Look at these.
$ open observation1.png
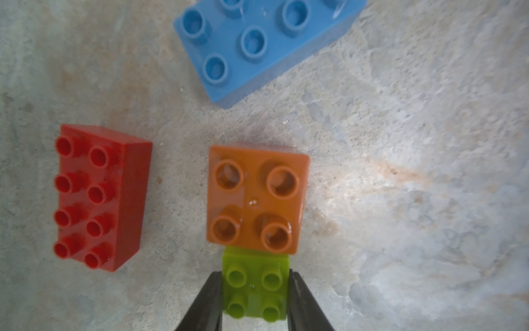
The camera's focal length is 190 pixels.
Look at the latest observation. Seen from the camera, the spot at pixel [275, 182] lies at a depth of 6.5 cm.
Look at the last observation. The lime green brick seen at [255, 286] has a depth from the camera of 8.2 cm.
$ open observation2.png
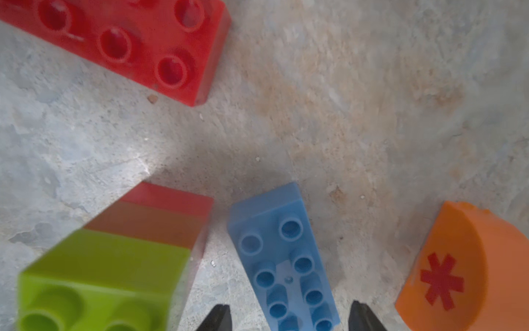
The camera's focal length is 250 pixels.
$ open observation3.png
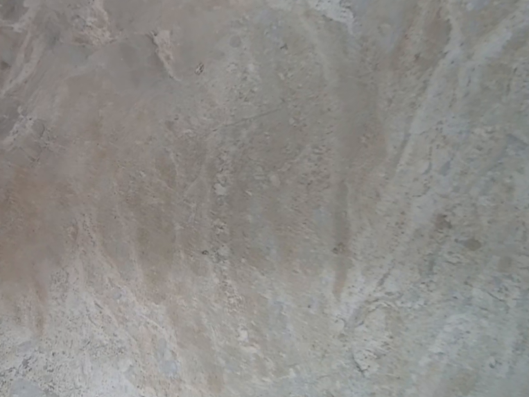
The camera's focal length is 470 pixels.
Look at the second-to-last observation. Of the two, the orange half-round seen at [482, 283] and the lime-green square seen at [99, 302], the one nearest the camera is the lime-green square.
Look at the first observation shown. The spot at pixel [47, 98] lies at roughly 9.4 cm from the camera.
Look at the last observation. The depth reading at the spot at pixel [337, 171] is 21.8 cm.
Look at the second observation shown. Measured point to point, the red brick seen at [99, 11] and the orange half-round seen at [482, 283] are 16.5 cm apart.
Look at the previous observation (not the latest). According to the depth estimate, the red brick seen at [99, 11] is 8.2 cm from the camera.
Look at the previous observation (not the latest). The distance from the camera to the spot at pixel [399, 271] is 12.9 cm.
